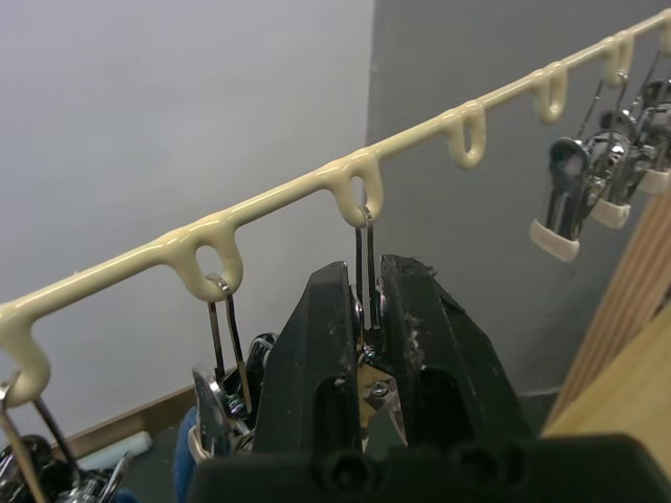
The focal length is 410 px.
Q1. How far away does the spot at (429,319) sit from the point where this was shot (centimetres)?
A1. 7.5 centimetres.

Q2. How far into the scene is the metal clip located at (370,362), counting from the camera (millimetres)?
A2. 96 millimetres.

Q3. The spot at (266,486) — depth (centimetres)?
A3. 4.7 centimetres.

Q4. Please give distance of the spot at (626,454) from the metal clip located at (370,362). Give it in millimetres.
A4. 56 millimetres.

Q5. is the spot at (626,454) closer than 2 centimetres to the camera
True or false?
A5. False.

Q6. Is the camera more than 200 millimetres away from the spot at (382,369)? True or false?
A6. False.

